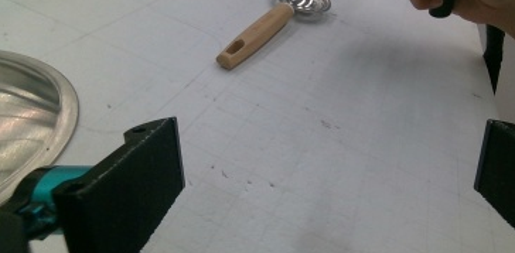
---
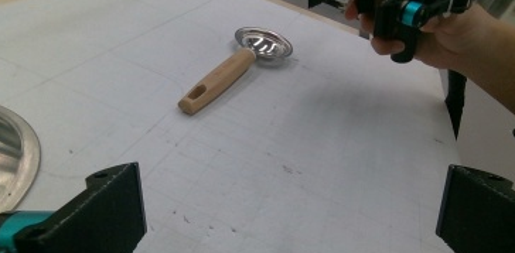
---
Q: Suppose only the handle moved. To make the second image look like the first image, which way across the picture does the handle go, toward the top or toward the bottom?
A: Toward the top
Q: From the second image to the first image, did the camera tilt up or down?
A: Down
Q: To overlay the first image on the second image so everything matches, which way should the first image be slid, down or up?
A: Down
